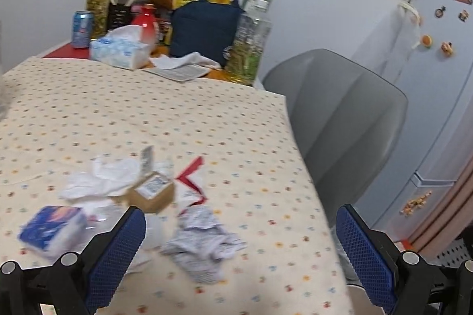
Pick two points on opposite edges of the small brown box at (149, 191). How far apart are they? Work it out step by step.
True size ≈ 3.7 cm
Edge pixels: (140, 180), (163, 208)
Size in pixels = √((163 − 140)² + (208 − 180)²) = 36 px
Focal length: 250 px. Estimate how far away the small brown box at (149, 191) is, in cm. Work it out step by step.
Depth = focal length × true size ÷ size in pixels = 250 × 3.7 ÷ 36 = 25.7 cm
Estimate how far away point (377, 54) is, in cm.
104.2
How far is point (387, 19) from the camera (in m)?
0.950
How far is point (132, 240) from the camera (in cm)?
9.4
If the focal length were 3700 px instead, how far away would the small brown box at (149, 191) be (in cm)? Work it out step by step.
Depth = focal length × true size ÷ size in pixels = 3700 × 3.7 ÷ 36 = 380.3 cm
